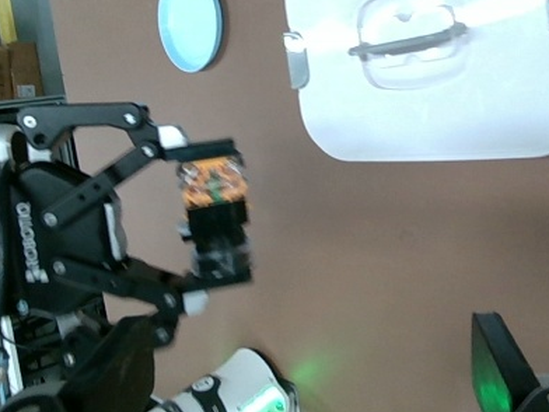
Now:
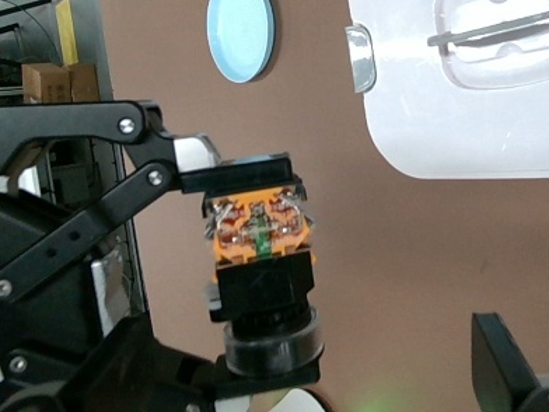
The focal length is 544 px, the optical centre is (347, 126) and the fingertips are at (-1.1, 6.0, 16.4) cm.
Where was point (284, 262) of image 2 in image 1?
[231, 206]
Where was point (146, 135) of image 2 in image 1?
[142, 124]
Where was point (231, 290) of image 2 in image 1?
[196, 223]
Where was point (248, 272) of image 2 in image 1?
[207, 212]
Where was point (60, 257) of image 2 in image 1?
[87, 200]
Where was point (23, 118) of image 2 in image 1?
[64, 113]
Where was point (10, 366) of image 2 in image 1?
[53, 268]
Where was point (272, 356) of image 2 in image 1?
[222, 264]
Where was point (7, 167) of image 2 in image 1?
[52, 144]
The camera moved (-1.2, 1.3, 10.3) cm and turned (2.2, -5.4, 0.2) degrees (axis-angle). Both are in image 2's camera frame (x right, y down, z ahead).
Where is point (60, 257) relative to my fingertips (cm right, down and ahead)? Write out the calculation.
Match in image 1: (87, 200)
Lens distortion: small
With the camera's turn undone = (87, 200) rotated by (-2.2, 5.4, -0.2) degrees = (146, 219)
Disparity in x = 146 - 60 = 86 px
Pixels from centre = 146 - 347 = -201 px
Depth = (focal length * move right - pixels from centre * move ahead) / disparity = (544 * (-1.2) - (-201) * 10.3) / 86 = (-652.8 - (-2070.3)) / 86 = 1417.5 / 86 = 16.5 cm
Right of the camera = (x - centre x) * depth / focal length = (60 - 347) * 16.5 / 544 = -8.7 cm
Down from the camera = (y - centre y) * depth / focal length = (257 - 126) * 16.5 / 544 = 4.0 cm
From the fingertips = (right, down, depth) - fingertips = (-8.7, 4.0, 16.5) - (-1.1, 6.0, 16.4) = (-7.6, -2.0, 0.1) cm
Between the fingers? no
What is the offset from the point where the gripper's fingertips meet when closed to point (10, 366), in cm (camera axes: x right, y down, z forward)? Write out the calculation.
Match in image 1: (53, 268)
Lens distortion: small
With the camera's turn undone = (53, 268) rotated by (-2.2, 5.4, -0.2) degrees = (114, 285)
Disparity in x = 114 - 10 = 104 px
Pixels from centre = 114 - 347 = -233 px
Depth = (focal length * move right - pixels from centre * move ahead) / disparity = (544 * (-1.2) - (-233) * 10.3) / 104 = (-652.8 - (-2399.9)) / 104 = 1747.1 / 104 = 16.8 cm
Right of the camera ≈ -10.6 cm
Down from the camera ≈ 7.5 cm
From the fingertips = (right, down, depth) - fingertips = (-10.6, 7.5, 16.8) - (-1.1, 6.0, 16.4) = (-9.5, 1.5, 0.4) cm
Between the fingers? no
